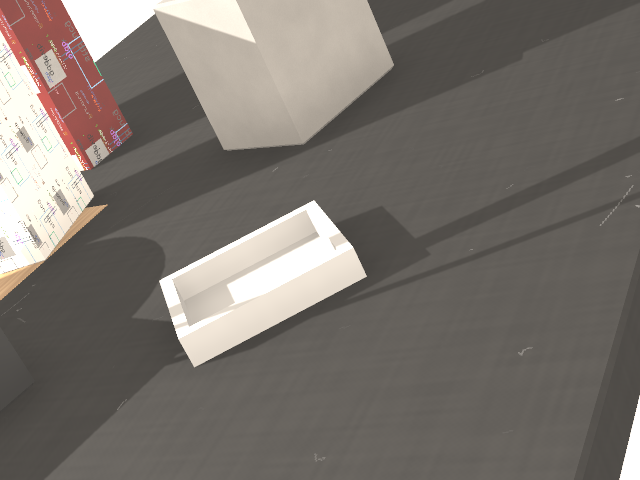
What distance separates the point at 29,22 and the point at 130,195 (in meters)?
0.176

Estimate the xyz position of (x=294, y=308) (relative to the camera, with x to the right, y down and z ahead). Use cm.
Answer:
(-1.2, 3.4, 54.9)

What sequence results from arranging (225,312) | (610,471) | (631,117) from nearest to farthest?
1. (610,471)
2. (225,312)
3. (631,117)

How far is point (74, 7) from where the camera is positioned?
4211 mm

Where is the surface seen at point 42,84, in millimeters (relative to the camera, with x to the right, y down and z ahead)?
(-219, -123, 885)

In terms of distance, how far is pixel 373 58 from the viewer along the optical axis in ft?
2.632

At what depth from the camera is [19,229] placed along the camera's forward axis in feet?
2.496

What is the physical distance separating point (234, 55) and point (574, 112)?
23.9 cm

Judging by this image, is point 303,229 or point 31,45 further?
point 31,45

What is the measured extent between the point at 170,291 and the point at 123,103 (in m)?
0.512

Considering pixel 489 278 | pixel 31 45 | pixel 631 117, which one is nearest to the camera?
pixel 489 278

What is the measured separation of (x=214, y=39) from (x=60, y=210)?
0.170 metres

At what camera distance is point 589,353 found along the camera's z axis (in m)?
0.423

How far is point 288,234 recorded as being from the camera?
0.613 meters

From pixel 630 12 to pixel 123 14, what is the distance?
390.5 cm

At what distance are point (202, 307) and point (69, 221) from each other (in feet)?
0.824

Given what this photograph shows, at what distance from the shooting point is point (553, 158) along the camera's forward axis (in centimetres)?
58.0

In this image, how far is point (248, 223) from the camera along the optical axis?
67.6 centimetres

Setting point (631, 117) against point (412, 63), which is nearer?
point (631, 117)

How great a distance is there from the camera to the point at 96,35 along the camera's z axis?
4.289 meters

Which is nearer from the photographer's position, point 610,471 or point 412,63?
point 610,471

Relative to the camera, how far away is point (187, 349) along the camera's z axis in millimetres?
541

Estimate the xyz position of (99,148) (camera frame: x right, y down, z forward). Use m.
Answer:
(-0.182, -0.075, 0.925)
